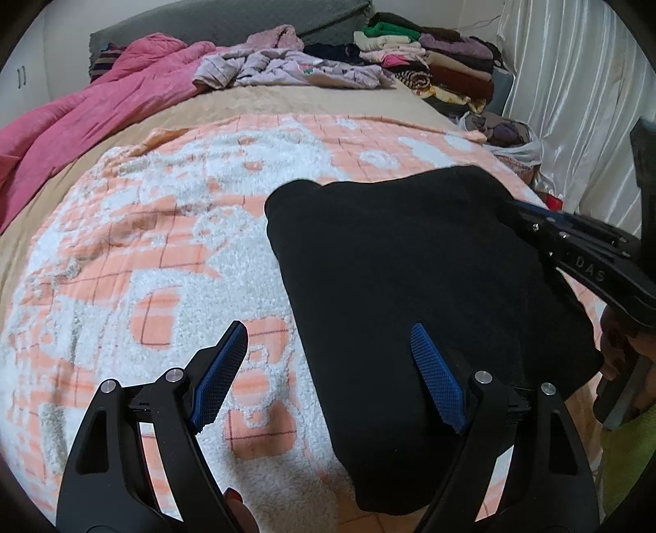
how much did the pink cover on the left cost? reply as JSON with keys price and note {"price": null, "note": "can't tell the price from a photo"}
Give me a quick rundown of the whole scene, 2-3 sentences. A bed with a beige sheet and a peach-and-white patterned blanket on it, with a folded black cloth item lying on top. Black grippers with blue pads reach in from the bottom and right. Toward the back there's a pink cover, some loose clothes and a stack of folded clothes, with a shiny white curtain to the right.
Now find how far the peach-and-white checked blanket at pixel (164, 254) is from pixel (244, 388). Going straight from pixel (244, 388) to the peach-and-white checked blanket at pixel (164, 254) covers 149 mm.
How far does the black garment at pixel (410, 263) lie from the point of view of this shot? The camera sees the black garment at pixel (410, 263) at a depth of 149 mm.
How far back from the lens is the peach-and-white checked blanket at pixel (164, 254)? Along the camera's viewing axis, the peach-and-white checked blanket at pixel (164, 254) is 209 mm out.
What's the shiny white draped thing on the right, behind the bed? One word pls Curtain
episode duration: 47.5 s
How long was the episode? 47.5 s
